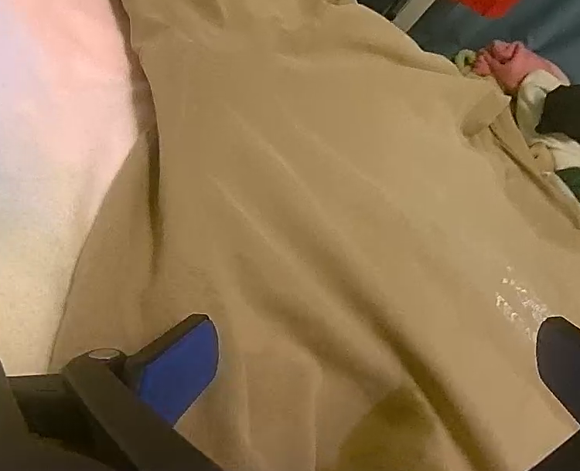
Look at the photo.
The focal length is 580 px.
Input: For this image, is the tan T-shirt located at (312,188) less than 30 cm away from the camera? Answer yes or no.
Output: Yes.
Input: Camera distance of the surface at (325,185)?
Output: About 25.1 cm from the camera.
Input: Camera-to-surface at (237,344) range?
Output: Estimated at 16.6 cm.
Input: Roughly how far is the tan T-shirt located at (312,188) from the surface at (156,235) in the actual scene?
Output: About 8.7 cm apart.
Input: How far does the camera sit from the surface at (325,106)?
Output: The surface at (325,106) sits about 30.5 cm away.
